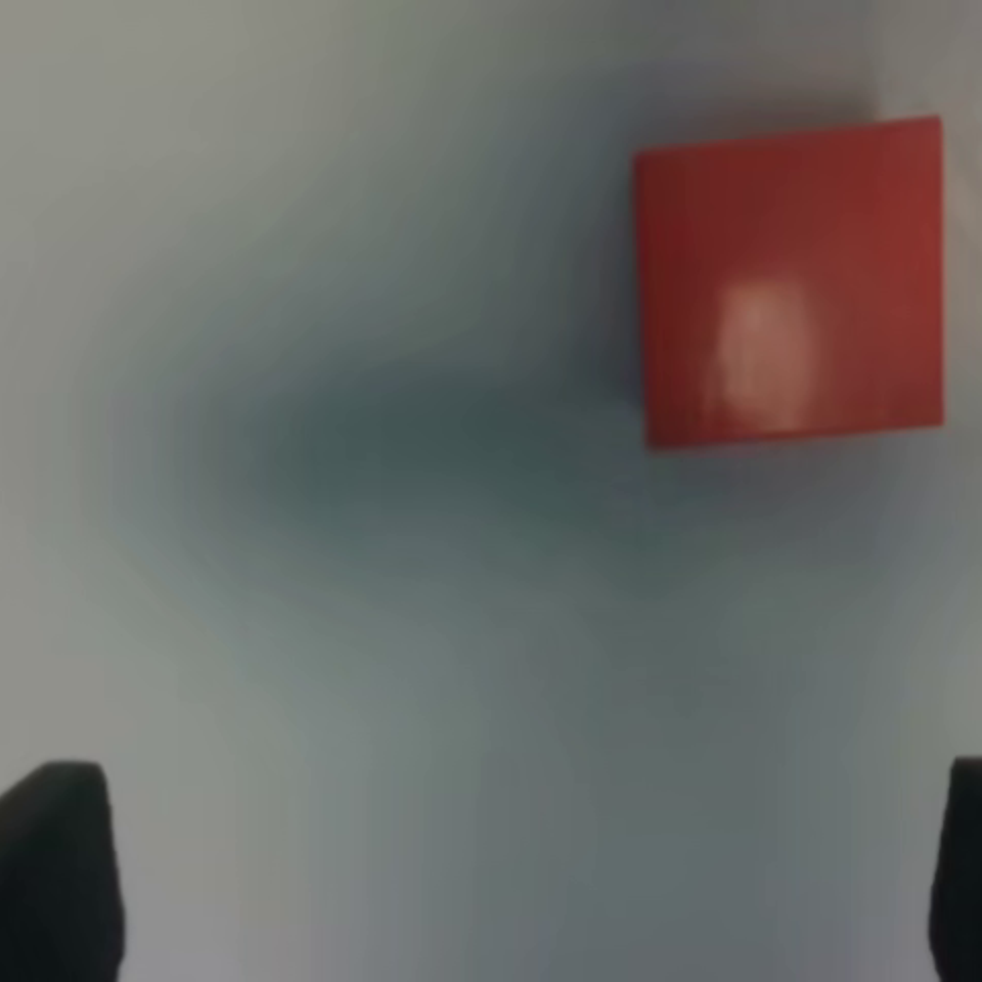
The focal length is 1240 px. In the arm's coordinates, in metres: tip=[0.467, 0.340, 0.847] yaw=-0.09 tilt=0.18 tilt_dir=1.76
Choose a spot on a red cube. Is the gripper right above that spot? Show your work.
Red cube: pixel (788, 283)
Where the gripper would land: (553, 536)
Gap right in the picture ≈ 0.033 m
Gap up in the picture ≈ 0.046 m
Picture right, in the arm's axes = (cos(yaw), sin(yaw)) = (cos(-0.09), sin(-0.09)) = (0.996, -0.090)
Picture up, in the arm's axes = (-sin(yaw), cos(yaw)) = (0.090, 0.996)
Move = gap right * picture right + gap up * picture up = 0.033 * (0.996, -0.090) + 0.046 * (0.090, 0.996) = (0.037, 0.043) m
Target = tip + move = (0.467, 0.340) + (0.037, 0.043) = (0.504, 0.383) m
Distance to move = sqrt(0.037^2 + 0.043^2) = 0.057 m
Lined up (within 0.02 m)? 0.057 >= 0.02, so no
